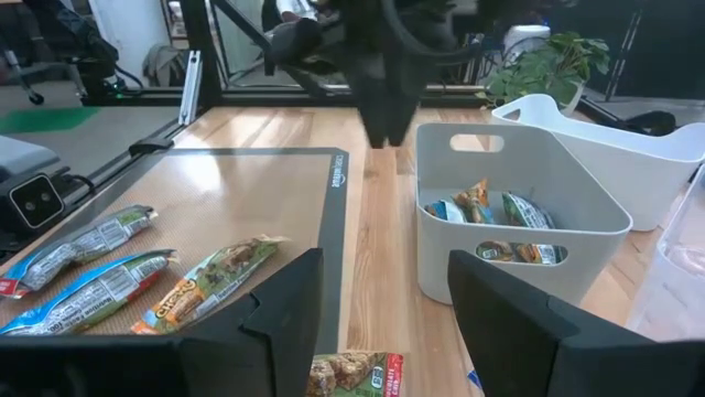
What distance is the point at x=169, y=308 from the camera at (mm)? 264 mm
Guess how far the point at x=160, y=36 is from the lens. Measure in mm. 3443 mm
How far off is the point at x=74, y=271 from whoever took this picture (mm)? 307 mm
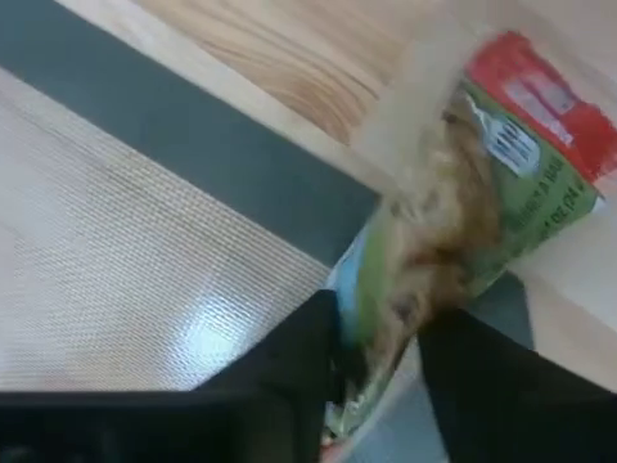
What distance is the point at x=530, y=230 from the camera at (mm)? 84 mm
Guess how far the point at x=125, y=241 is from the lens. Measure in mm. 138 mm
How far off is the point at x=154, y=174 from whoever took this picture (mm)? 125 mm
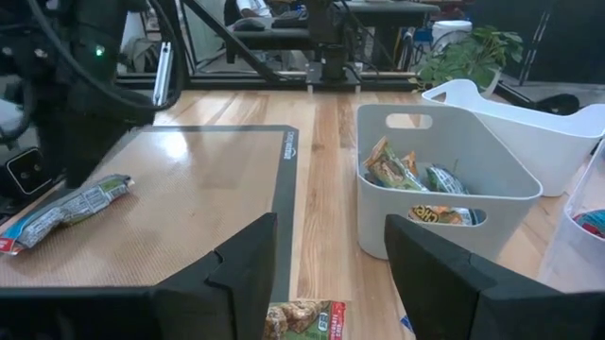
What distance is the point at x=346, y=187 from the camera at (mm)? 381 mm
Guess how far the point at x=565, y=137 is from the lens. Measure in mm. 315 mm
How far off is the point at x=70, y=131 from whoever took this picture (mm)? 263 mm
